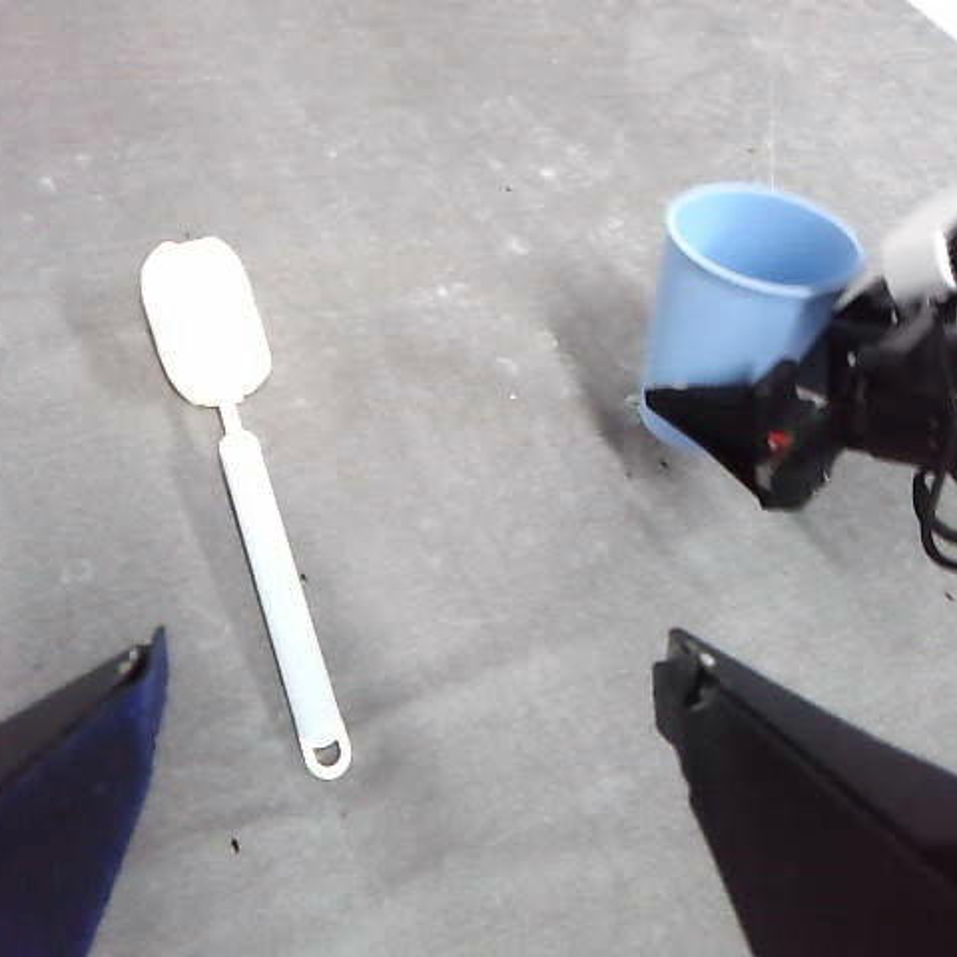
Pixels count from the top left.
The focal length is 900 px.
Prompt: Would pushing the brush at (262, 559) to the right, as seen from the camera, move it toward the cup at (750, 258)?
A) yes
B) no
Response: A

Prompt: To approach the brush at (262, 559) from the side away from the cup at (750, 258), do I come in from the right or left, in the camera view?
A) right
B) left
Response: B

